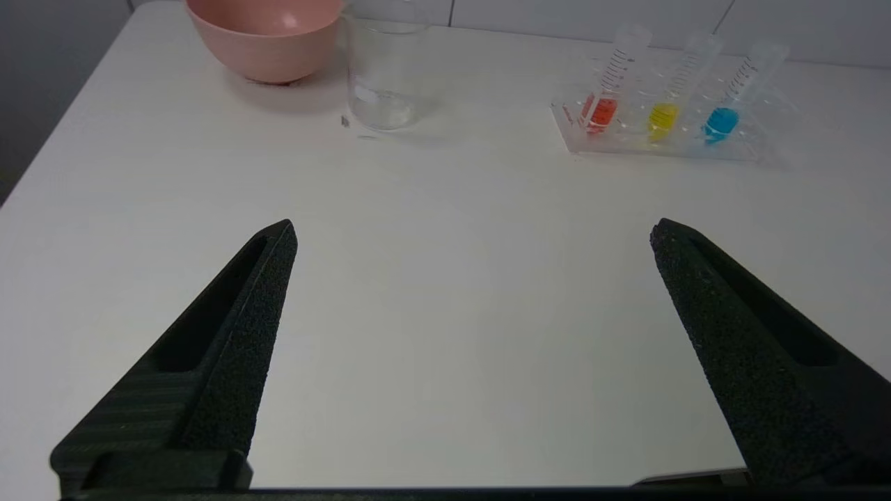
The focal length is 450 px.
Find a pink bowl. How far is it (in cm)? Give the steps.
Pixel: (267, 37)
Opposite edges: (204, 41), (334, 41)
Apparent size = 334 - 204 = 130 px
Actual size ≈ 12.1 cm
Distance from the camera = focal length * actual size / apparent size = 450 * 12.1 / 130 = 41.9 cm
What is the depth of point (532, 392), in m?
0.306
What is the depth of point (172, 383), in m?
0.070
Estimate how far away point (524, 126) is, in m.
0.482
